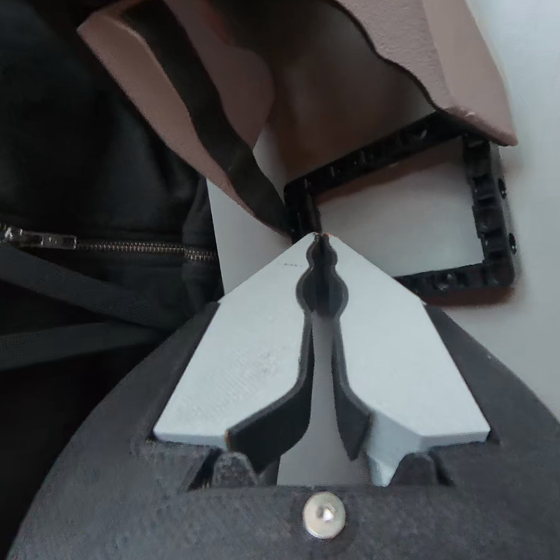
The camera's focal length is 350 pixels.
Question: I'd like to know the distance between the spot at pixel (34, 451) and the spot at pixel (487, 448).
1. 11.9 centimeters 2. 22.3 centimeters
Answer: 2

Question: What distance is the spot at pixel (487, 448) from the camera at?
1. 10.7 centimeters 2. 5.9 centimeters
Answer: 2

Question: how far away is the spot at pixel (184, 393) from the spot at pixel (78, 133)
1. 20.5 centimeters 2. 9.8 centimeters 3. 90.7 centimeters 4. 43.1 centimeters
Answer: 1

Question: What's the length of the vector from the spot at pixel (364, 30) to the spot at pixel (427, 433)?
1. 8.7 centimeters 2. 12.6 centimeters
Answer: 1

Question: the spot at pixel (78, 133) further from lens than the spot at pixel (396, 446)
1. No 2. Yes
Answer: 2

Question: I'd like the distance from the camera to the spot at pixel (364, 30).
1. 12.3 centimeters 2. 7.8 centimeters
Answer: 2

